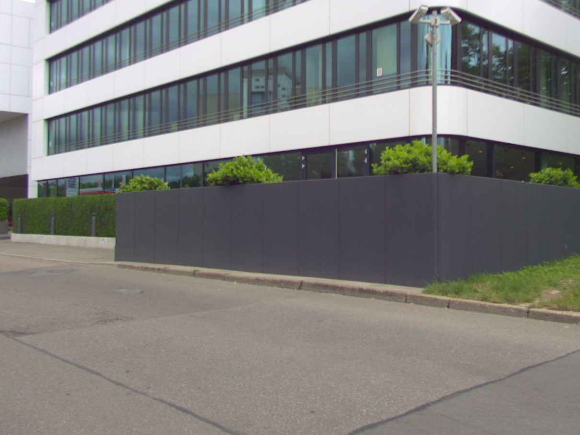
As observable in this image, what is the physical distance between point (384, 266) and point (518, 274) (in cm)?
268

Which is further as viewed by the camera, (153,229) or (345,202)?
(153,229)

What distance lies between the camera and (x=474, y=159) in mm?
7995

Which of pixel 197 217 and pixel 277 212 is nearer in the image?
pixel 277 212

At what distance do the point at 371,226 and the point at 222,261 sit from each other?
399 centimetres

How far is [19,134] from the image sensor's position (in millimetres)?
36619

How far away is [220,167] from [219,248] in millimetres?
1781

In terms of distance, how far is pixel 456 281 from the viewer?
25.0ft

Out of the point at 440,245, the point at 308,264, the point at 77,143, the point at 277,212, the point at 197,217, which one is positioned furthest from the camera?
the point at 77,143

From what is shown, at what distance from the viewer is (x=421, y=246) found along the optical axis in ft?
25.4

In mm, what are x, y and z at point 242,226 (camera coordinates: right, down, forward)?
(-1018, 190, 10592)

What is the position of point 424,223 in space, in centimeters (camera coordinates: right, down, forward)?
(221, 10, 773)

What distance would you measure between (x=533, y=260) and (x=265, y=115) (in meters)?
10.8

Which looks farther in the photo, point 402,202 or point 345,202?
point 345,202

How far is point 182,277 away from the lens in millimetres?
10829

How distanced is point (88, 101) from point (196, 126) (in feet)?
30.8

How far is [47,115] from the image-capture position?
29582mm

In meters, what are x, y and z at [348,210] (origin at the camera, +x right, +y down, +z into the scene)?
(1.07, -0.13, 8.69)

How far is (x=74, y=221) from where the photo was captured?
22358mm

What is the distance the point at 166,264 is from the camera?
12489 mm

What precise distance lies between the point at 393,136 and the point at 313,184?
545 centimetres

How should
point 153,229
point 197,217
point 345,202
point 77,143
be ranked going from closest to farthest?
point 345,202, point 197,217, point 153,229, point 77,143

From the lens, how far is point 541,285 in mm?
7709
